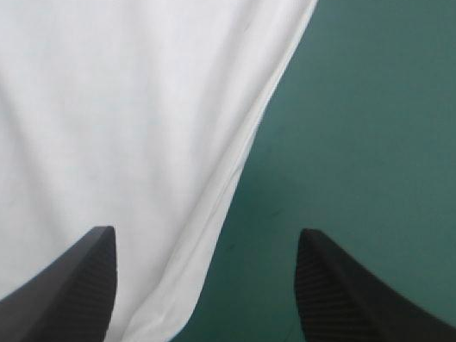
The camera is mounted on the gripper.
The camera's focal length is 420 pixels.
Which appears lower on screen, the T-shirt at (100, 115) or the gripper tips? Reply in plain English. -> The gripper tips are lower in the image.
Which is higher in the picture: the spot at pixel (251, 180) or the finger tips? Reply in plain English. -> In the picture, the spot at pixel (251, 180) appears higher than the finger tips.
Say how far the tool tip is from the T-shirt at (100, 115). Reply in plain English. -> Roughly 14.5 centimetres.
